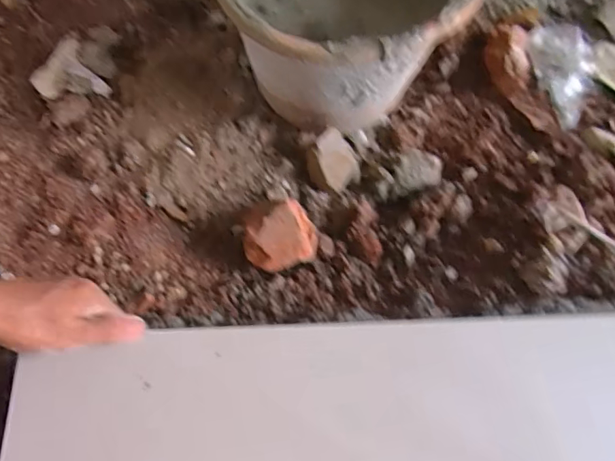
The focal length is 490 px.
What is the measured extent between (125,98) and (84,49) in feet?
0.266

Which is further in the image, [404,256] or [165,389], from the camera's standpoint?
[404,256]

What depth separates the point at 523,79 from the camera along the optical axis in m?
0.659

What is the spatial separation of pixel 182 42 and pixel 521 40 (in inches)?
18.30

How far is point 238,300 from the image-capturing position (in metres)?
0.519

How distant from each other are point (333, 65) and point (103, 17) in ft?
1.463

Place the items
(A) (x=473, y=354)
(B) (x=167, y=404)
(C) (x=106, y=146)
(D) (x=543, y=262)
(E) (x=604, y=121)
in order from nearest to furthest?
(B) (x=167, y=404) → (A) (x=473, y=354) → (D) (x=543, y=262) → (C) (x=106, y=146) → (E) (x=604, y=121)

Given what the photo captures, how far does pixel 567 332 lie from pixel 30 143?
2.092 feet

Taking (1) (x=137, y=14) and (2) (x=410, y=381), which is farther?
(1) (x=137, y=14)

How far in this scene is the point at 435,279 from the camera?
561 millimetres

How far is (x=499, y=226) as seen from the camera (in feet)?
1.931

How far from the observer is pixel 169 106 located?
0.630 meters

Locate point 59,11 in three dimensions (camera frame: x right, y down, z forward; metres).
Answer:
(-0.362, -0.319, 0.724)

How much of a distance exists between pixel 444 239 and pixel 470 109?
0.210 meters

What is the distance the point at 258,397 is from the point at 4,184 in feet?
1.382

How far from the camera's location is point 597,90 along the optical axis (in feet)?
2.341

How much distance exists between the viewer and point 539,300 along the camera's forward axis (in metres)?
0.527

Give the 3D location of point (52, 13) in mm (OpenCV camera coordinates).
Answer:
(-371, -315, 719)

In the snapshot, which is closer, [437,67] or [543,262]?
[543,262]

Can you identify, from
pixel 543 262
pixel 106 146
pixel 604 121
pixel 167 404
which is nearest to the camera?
pixel 167 404

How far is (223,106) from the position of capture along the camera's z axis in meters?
0.645

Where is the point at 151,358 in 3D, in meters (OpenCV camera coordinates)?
(-0.127, 0.104, 0.394)

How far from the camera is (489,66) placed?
2.284 ft
